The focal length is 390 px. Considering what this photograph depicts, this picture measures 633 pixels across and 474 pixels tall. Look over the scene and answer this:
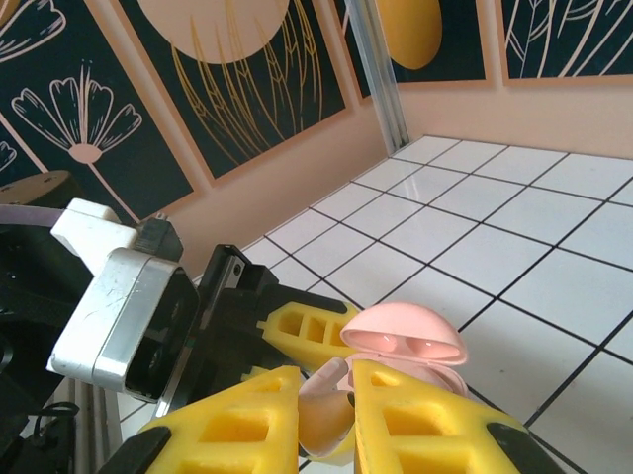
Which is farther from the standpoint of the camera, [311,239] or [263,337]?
[311,239]

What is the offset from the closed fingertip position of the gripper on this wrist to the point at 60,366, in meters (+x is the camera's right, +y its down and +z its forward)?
(-0.075, 0.001, 0.017)

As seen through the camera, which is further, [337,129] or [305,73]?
[337,129]

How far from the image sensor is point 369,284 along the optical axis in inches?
19.44

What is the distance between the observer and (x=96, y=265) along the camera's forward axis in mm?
131

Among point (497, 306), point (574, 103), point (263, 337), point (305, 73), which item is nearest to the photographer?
point (263, 337)

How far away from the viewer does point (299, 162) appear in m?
0.782

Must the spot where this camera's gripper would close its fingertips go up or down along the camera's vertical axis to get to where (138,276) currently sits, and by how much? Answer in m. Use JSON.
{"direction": "up", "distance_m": 0.024}

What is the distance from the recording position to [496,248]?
465 millimetres

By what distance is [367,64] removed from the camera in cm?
78.4

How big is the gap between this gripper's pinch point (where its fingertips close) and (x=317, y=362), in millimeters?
77

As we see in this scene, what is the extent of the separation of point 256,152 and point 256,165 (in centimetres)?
2.4

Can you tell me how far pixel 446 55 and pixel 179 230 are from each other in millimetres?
558

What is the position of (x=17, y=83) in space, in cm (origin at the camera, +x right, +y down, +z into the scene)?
(-41.2, -21.7, 53.3)

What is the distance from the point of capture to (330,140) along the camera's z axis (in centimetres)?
80.4

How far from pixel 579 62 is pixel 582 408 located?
43.6 centimetres

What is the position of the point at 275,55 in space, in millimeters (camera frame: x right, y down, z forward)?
(-73, -334, 700)

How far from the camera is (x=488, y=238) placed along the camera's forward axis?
0.485 metres

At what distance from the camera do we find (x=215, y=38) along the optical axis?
64.2 cm

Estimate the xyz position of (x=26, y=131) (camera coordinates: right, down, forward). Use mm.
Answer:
(-415, -157, 553)

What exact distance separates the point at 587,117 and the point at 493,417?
60.8cm

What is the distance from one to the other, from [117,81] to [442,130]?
58.1 cm

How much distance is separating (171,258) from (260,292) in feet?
0.155

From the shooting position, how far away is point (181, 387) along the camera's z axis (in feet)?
0.531

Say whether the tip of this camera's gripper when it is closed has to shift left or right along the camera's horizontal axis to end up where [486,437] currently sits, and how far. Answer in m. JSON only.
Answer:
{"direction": "right", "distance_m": 0.023}

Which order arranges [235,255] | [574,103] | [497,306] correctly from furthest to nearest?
[574,103] → [497,306] → [235,255]

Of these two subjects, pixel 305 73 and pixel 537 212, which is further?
pixel 305 73
